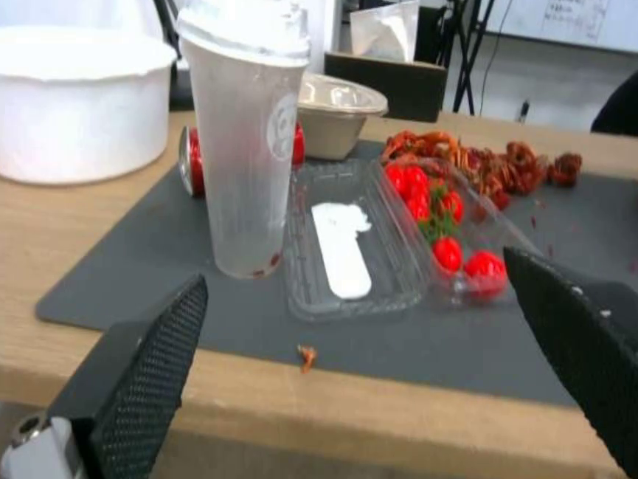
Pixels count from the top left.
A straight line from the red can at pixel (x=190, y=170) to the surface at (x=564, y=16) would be 284.8 centimetres long.
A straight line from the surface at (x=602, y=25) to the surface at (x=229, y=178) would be 303.7 centimetres long.
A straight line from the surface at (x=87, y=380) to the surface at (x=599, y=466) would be 25.0 centimetres long.
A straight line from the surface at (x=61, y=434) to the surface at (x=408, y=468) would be 18.8 centimetres long.
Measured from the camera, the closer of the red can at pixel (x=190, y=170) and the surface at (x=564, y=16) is the red can at pixel (x=190, y=170).
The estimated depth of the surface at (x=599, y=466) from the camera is 19.7 centimetres.
